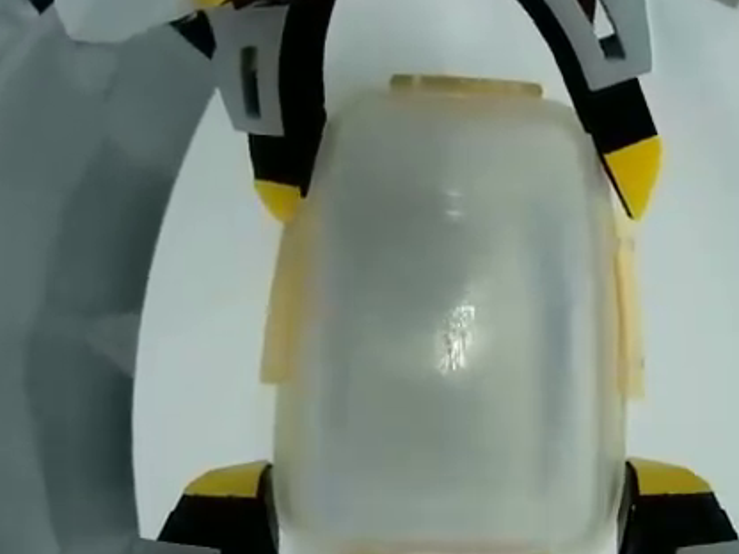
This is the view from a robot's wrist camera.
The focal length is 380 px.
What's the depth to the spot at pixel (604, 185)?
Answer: About 12.1 cm.
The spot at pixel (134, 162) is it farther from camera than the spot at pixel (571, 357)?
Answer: Yes
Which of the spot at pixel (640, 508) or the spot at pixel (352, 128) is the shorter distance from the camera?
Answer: The spot at pixel (640, 508), by the look of it.
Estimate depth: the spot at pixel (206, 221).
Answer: Around 21.9 cm.
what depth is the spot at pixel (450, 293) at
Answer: It's about 12.5 cm away.
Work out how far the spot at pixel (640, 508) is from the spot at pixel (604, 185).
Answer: Best guess: 11.5 cm.
